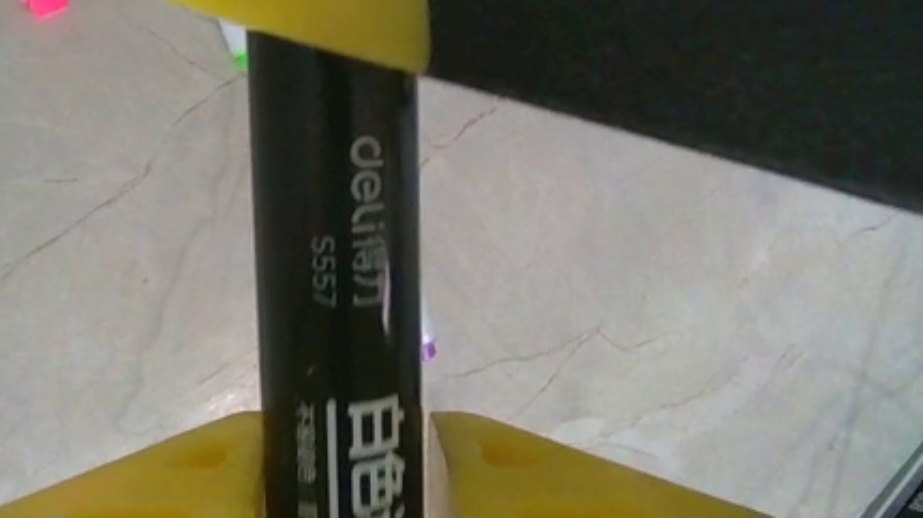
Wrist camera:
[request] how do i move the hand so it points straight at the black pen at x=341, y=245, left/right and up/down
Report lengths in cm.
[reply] left by 0.1, then up by 2.7
